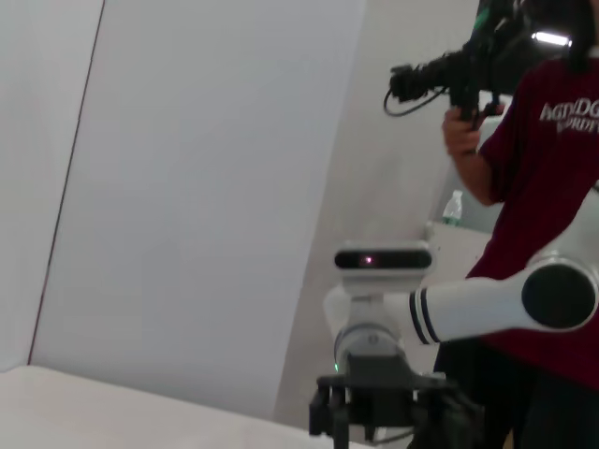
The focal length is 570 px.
Operator: Point (49, 315) is how far from the camera? Say it as you would aloud.
Robot: nine hundred five millimetres
Operator: For this image, determine the depth of point (397, 178). Say it as you would aloud.
Robot: two thousand seventy-seven millimetres
Operator: Which is closer: point (382, 318), point (417, 136)?
Robot: point (382, 318)
Operator: Which sits closer to the camera, point (257, 266) or point (529, 201), in this frame?
Robot: point (257, 266)
Operator: Guess how far point (305, 211) is from the lens. Say it as you would aloud.
Robot: nine hundred thirty-six millimetres
